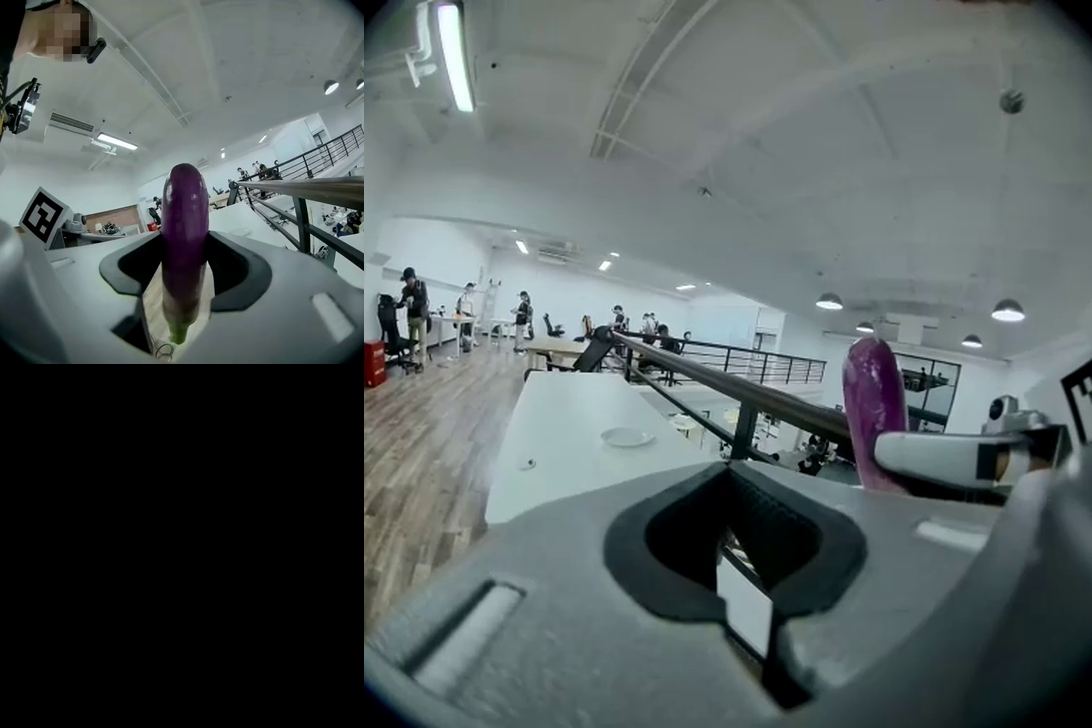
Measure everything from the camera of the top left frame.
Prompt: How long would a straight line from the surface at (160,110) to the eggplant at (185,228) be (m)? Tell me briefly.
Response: About 3.22 meters, straight-line.

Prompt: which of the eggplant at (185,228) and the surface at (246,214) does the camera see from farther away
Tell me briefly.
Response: The surface at (246,214).

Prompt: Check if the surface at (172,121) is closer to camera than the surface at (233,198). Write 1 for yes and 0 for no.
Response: 0

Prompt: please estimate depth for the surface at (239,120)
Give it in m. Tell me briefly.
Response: I'd estimate 2.93 meters.

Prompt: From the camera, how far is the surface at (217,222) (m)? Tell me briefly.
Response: Close to 1.04 meters.

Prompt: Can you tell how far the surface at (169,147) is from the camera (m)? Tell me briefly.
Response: The surface at (169,147) sits about 3.83 meters away.

